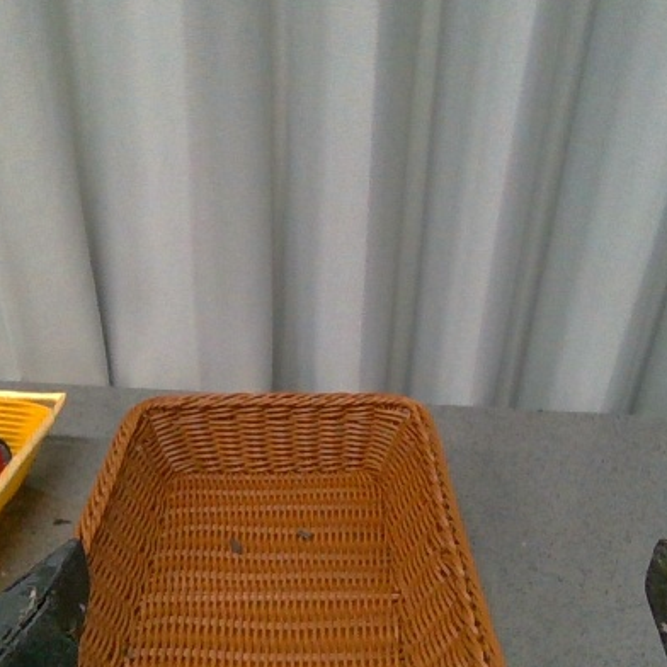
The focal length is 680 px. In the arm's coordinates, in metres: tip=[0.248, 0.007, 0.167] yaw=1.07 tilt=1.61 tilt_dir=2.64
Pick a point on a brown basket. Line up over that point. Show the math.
Brown basket: pixel (288, 638)
Going straight down, the gripper lands: below the image
Offset right in the image ≈ -0.019 m
Offset up in the image ≈ 0.222 m
Image right, in the arm's axes = (cos(yaw), sin(yaw)) = (cos(1.07), sin(1.07)) = (0.480, 0.877)
Image up, in the arm's axes = (-sin(yaw), cos(yaw)) = (-0.877, 0.480)
Move = offset right × image right + offset up × image up = -0.019 × (0.480, 0.877) + 0.222 × (-0.877, 0.480) = (-0.204, 0.090) m
Target = tip + move = (0.248, 0.007) + (-0.204, 0.090) = (0.044, 0.097) m
Length of the move = √((-0.204)² + 0.090²) = 0.223 m
Lined up to begin with (within 0.02 m)? 0.223 ≥ 0.02, so no
